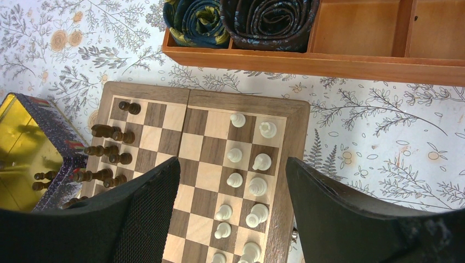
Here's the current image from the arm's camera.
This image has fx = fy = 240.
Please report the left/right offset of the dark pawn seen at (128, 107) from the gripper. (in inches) 5 in left
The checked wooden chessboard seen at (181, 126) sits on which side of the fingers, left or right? left
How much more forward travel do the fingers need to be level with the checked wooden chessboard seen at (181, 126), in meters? 0.11 m
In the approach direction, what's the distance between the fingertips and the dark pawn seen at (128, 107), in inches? 5 in
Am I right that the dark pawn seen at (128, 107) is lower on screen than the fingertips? no
